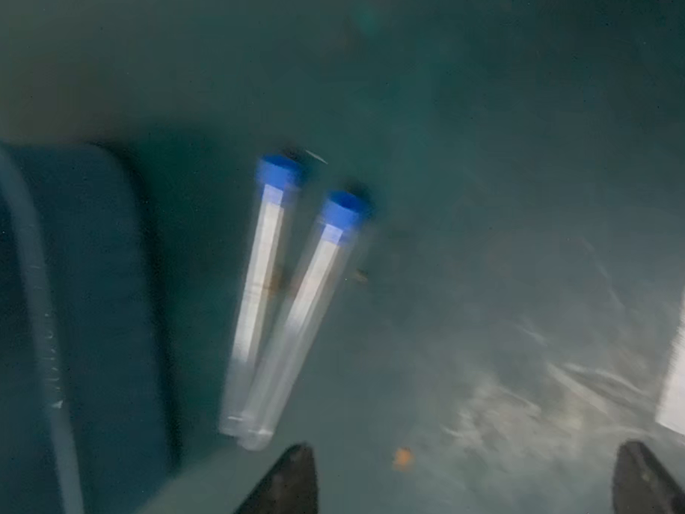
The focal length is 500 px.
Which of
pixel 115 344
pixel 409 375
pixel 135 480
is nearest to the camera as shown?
pixel 409 375

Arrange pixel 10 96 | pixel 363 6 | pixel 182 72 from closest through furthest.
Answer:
pixel 363 6, pixel 182 72, pixel 10 96

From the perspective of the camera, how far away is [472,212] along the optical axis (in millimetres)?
206

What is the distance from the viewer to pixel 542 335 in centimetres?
19.8

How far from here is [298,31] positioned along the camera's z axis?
0.244m

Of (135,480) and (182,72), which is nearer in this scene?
(182,72)

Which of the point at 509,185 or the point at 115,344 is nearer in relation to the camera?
the point at 509,185

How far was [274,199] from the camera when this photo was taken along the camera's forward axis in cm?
27.5

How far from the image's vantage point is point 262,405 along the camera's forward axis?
0.318m

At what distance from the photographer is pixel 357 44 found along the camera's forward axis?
8.83 inches

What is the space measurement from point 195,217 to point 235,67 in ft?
0.288

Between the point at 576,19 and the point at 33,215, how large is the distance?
271mm

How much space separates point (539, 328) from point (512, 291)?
0.017 meters

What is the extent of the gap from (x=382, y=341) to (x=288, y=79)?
129mm

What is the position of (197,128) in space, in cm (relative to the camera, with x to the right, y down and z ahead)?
(-7.8, -6.9, 30.3)

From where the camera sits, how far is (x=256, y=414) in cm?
32.3

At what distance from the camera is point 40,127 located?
0.407 m

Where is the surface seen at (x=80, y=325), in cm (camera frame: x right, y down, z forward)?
(-13.5, 3.1, 31.3)

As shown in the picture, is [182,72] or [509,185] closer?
[509,185]

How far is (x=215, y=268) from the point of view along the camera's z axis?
12.55 inches

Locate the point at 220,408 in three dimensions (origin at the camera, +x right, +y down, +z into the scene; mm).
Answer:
(-69, 83, 344)

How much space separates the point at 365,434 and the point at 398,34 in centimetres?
18.5

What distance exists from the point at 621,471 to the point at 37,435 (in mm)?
456
